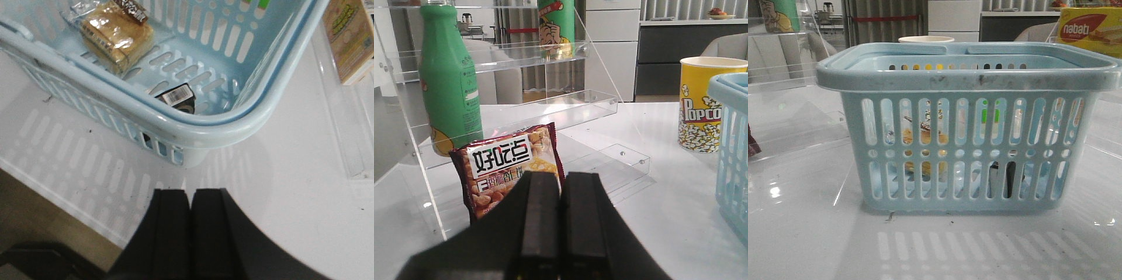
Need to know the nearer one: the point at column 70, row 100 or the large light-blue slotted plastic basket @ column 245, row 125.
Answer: the large light-blue slotted plastic basket @ column 245, row 125
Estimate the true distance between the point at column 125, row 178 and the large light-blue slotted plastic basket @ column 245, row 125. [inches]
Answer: 8.3 inches
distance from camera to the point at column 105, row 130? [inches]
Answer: 14.9 inches
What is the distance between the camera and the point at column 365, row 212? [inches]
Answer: 14.1 inches
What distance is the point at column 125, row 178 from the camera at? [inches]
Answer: 14.0 inches
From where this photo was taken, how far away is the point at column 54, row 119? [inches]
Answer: 14.9 inches
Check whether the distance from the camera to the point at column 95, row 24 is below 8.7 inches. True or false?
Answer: false
